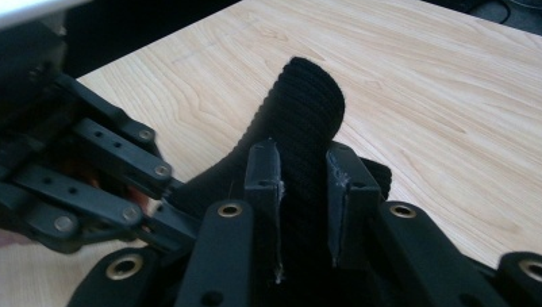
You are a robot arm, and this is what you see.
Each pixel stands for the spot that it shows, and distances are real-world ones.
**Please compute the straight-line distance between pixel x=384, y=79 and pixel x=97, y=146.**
around 29.6 cm

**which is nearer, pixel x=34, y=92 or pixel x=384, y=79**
pixel x=34, y=92

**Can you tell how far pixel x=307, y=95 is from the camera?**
around 9.9 cm

